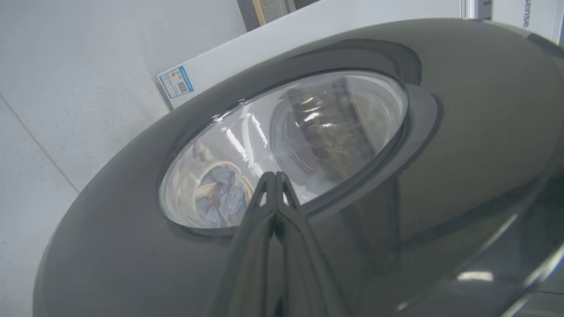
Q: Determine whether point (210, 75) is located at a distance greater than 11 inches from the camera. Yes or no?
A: Yes.
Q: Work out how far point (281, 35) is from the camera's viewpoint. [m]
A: 0.434 metres.
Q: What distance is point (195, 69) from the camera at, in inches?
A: 21.3 inches.
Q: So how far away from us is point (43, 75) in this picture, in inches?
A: 17.8 inches.
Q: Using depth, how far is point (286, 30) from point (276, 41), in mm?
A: 29 millimetres.
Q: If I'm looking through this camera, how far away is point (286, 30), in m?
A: 0.430 metres.
